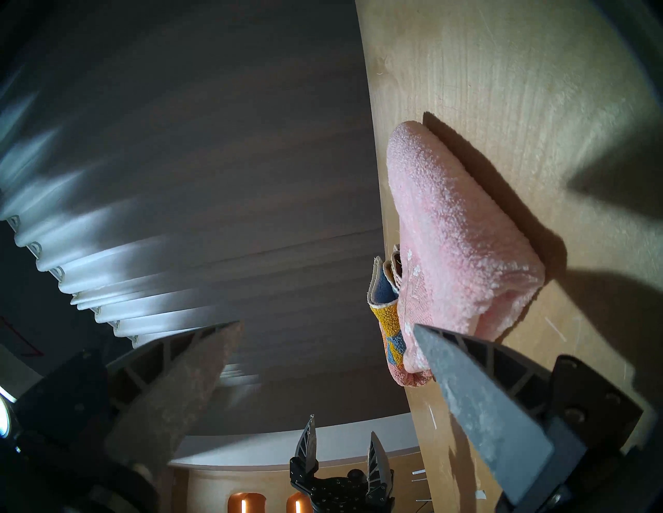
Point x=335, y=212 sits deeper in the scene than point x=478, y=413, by 110 cm.
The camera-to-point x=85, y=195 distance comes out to 99 cm.
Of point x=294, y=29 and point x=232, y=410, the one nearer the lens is point x=294, y=29.
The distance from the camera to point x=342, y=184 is 107 cm.
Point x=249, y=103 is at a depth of 82 cm.
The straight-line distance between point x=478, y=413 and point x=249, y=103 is 99 cm.
